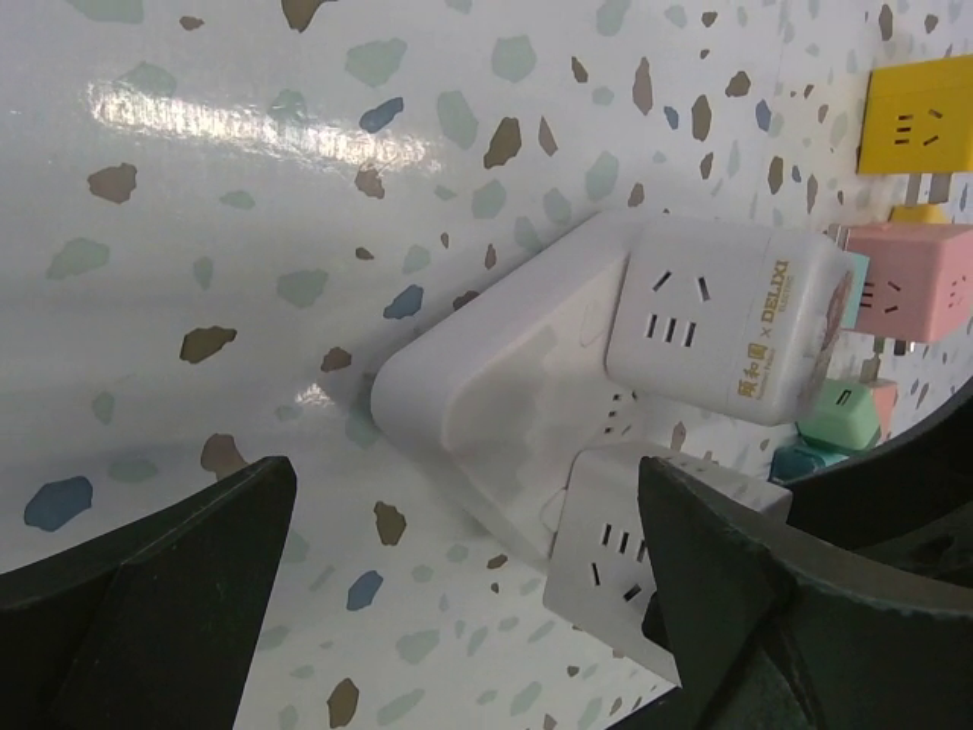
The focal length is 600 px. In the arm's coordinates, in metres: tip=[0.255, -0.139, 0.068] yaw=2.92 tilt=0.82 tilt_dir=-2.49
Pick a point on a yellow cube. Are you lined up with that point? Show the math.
Yellow cube: pixel (920, 102)
Going straight down, the gripper lands at: (437, 451)
Offset right in the image ~ 0.317 m
Offset up in the image ~ 0.126 m
Image right, in the arm's axes = (cos(yaw), sin(yaw)) = (cos(2.92), sin(2.92)) = (-0.976, 0.220)
Image up, in the arm's axes = (-sin(yaw), cos(yaw)) = (-0.220, -0.976)
Move = offset right * image right + offset up * image up = 0.317 * (-0.976, 0.220) + 0.126 * (-0.220, -0.976) = (-0.337, -0.053) m
Goal = tip + move = (0.255, -0.139) + (-0.337, -0.053) = (-0.082, -0.192) m
Length of the move = sqrt((-0.337)**2 + (-0.053)**2) = 0.341 m
Lined up (within 0.02 m)? 0.341 >= 0.02, so no
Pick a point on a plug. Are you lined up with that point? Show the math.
Plug: pixel (727, 318)
Going straight down, the gripper lands at: (437, 451)
Offset right in the image ~ 0.083 m
Offset up in the image ~ 0.032 m
Image right, in the arm's axes = (cos(yaw), sin(yaw)) = (cos(2.92), sin(2.92)) = (-0.976, 0.220)
Image up, in the arm's axes = (-sin(yaw), cos(yaw)) = (-0.220, -0.976)
Move = offset right * image right + offset up * image up = 0.083 * (-0.976, 0.220) + 0.032 * (-0.220, -0.976) = (-0.088, -0.013) m
Goal = tip + move = (0.255, -0.139) + (-0.088, -0.013) = (0.167, -0.152) m
Length of the move = sqrt((-0.088)**2 + (-0.013)**2) = 0.089 m
Lined up (within 0.02 m)? 0.089 >= 0.02, so no
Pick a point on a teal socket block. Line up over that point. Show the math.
Teal socket block: pixel (843, 425)
Going straight down, the gripper lands at: (437, 451)
Offset right in the image ~ 0.287 m
Offset up in the image ~ -0.055 m (as if seen from straight overhead; perspective puts the point's pixel above the landing spot)
Image right, in the arm's axes = (cos(yaw), sin(yaw)) = (cos(2.92), sin(2.92)) = (-0.976, 0.220)
Image up, in the arm's axes = (-sin(yaw), cos(yaw)) = (-0.220, -0.976)
Move = offset right * image right + offset up * image up = 0.287 * (-0.976, 0.220) + (-0.055) * (-0.220, -0.976) = (-0.268, 0.117) m
Goal = tip + move = (0.255, -0.139) + (-0.268, 0.117) = (-0.013, -0.022) m
Length of the move = sqrt((-0.268)**2 + 0.117**2) = 0.292 m
Lined up already (within 0.02 m)? 0.292 >= 0.02, so no
